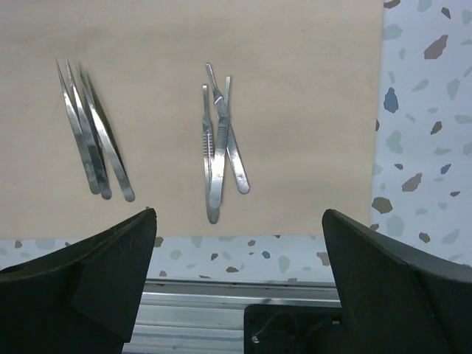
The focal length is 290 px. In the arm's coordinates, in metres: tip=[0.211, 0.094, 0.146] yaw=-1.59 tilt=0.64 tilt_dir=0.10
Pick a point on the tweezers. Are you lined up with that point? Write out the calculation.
Tweezers: at (92, 144)
Going straight down, the gripper lands at: (252, 166)
Error right in the picture ≈ -0.154 m
Error up in the picture ≈ 0.021 m
Picture right, in the arm's axes = (cos(yaw), sin(yaw)) = (cos(-1.59), sin(-1.59)) = (-0.019, -1.000)
Picture up, in the arm's axes = (-sin(yaw), cos(yaw)) = (1.000, -0.019)
Move = error right * picture right + error up * picture up = -0.154 * (-0.019, -1.000) + 0.021 * (1.000, -0.019) = (0.024, 0.154) m
Goal = tip + move = (0.211, 0.094) + (0.024, 0.154) = (0.235, 0.248) m
Distance to move = sqrt(0.024^2 + 0.154^2) = 0.156 m
Lined up (within 0.02 m)? 0.156 >= 0.02, so no
